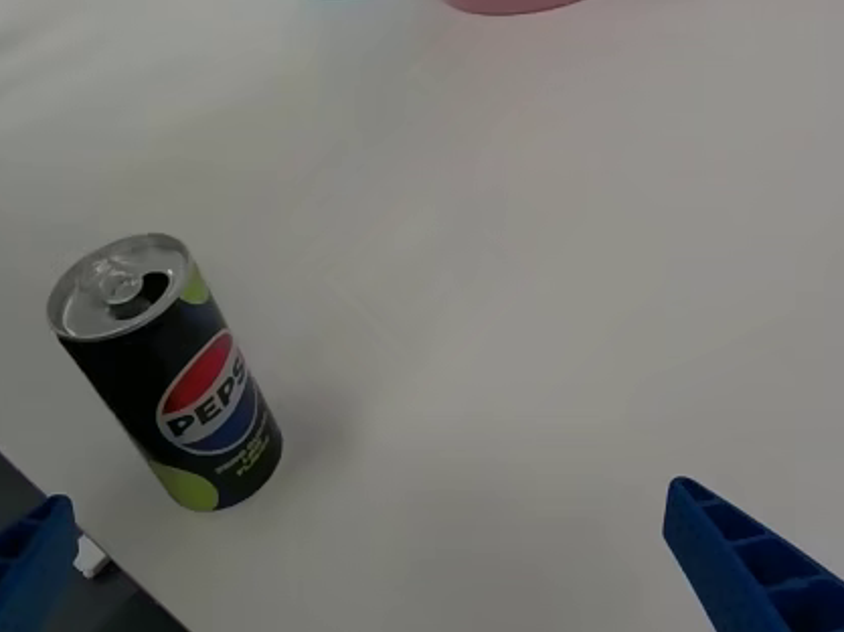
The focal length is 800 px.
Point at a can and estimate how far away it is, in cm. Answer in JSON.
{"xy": [169, 369], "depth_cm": 26.4}
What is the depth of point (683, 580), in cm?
25.0
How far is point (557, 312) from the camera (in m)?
0.351
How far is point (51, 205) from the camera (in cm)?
53.3
